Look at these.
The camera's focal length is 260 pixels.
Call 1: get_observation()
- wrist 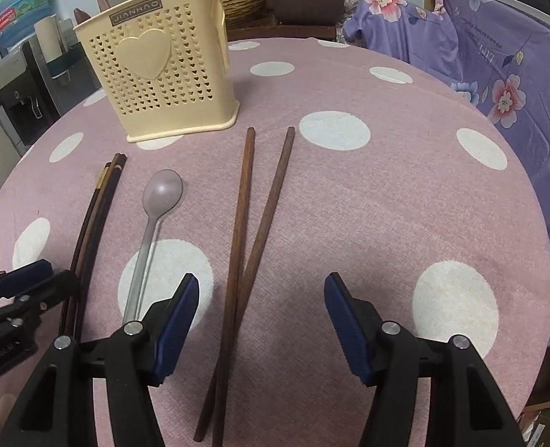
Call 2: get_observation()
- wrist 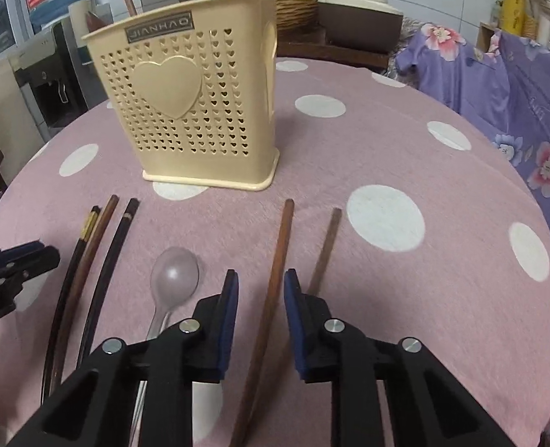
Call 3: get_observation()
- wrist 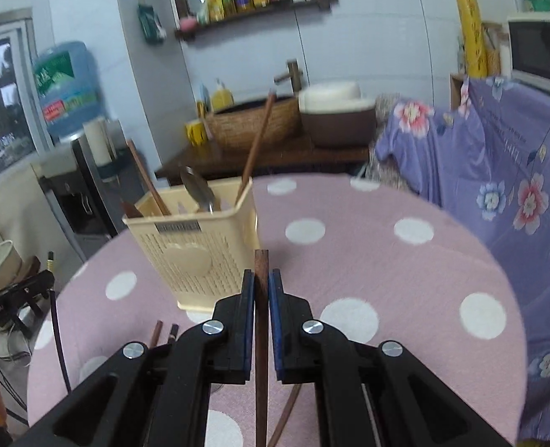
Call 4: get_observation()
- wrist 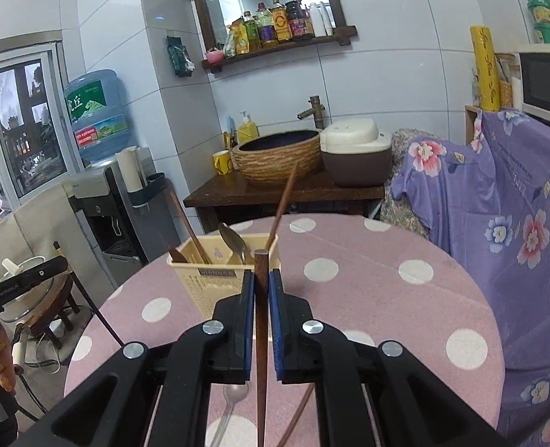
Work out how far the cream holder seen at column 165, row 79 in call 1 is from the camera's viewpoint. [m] The cream holder seen at column 165, row 79 in call 1 sits about 0.199 m away.
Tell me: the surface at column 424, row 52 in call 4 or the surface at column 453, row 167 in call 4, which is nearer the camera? The surface at column 453, row 167 in call 4 is in front.
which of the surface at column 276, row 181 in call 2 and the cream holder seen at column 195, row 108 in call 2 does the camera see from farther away The surface at column 276, row 181 in call 2 is the farther one.
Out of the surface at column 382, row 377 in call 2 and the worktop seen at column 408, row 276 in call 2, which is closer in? It looks like the surface at column 382, row 377 in call 2 is nearer.
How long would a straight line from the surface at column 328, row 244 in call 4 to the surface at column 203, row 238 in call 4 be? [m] Somewhere around 0.297 m.
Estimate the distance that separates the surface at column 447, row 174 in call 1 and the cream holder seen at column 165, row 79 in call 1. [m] 0.273 m or so.
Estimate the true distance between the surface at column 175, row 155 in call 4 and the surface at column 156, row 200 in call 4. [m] Around 0.237 m, point to point.
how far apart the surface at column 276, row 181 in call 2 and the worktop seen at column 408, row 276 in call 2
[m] It's about 0.136 m.
